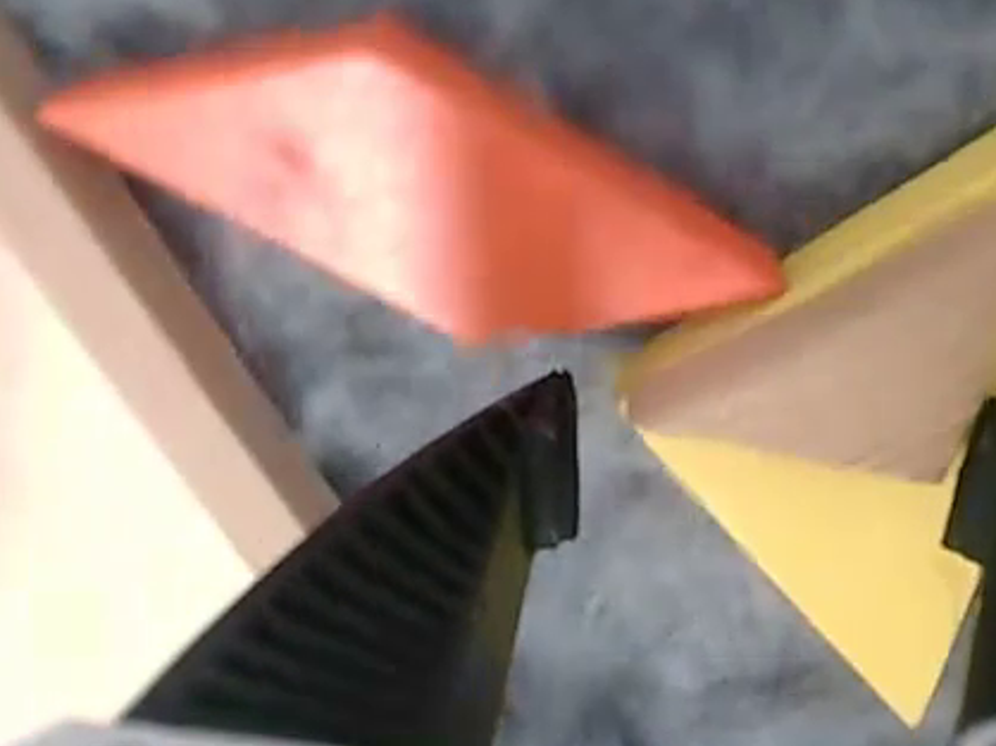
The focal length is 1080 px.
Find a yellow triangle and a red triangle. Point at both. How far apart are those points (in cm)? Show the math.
Yellow triangle: at (847, 537), depth ≈ 12.6 cm
Red triangle: at (353, 144), depth ≈ 10.2 cm
Difference in the image plane ≈ 6.7 cm
Depth difference = 12.6 - 10.2 = 2.4 cm
Total distance = √(difference in the image plane² + depth difference²) = √(6.7² + 2.4²) = 7.1 cm
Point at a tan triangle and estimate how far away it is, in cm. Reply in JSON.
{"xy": [868, 375], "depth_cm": 11.2}
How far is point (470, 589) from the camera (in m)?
0.094
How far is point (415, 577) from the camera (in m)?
0.094
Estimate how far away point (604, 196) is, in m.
0.105
